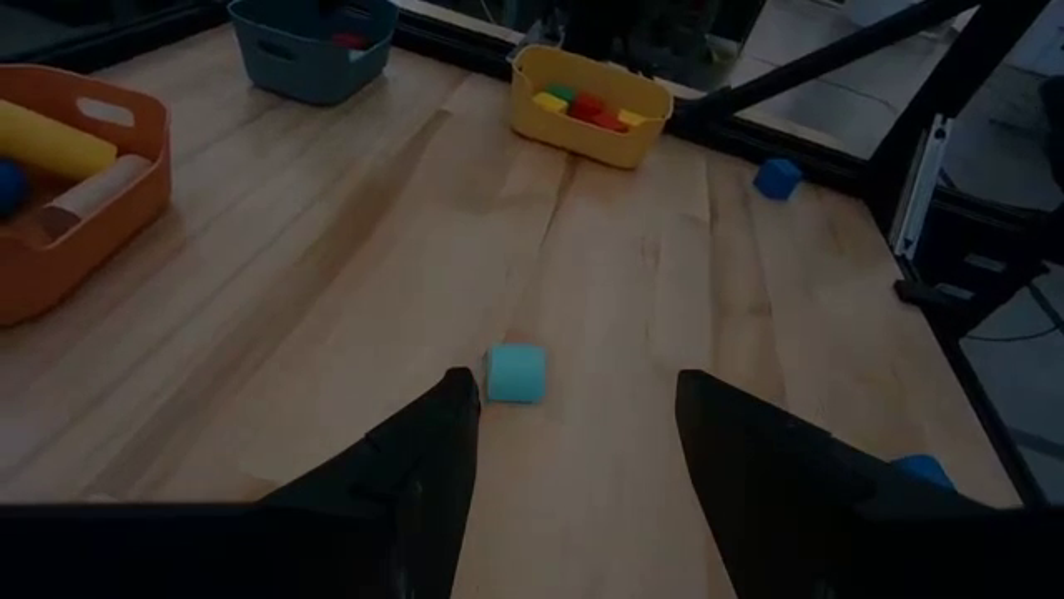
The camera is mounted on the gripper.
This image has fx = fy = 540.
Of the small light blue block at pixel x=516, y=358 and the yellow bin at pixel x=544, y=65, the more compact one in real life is the small light blue block.
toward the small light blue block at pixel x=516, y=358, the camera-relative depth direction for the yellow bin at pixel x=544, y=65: closer
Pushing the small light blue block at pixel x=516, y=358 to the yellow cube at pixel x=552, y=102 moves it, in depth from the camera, farther
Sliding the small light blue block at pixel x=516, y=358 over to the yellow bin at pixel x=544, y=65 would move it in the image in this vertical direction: up.
